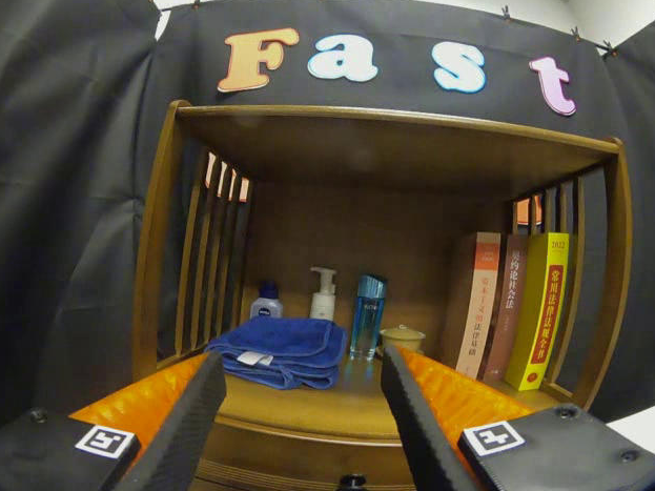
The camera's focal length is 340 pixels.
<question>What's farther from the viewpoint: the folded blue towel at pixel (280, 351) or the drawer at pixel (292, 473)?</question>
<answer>The folded blue towel is the more distant one.</answer>
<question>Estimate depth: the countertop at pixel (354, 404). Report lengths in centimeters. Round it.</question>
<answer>41 centimetres from the camera.</answer>
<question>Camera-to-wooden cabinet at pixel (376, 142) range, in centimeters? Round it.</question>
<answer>I'd say 42 centimetres.</answer>
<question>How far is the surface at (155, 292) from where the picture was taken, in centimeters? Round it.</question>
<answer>Close to 36 centimetres.</answer>
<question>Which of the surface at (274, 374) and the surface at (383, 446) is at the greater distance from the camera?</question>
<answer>The surface at (274, 374) is farther.</answer>
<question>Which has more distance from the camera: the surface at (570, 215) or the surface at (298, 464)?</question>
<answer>The surface at (570, 215).</answer>
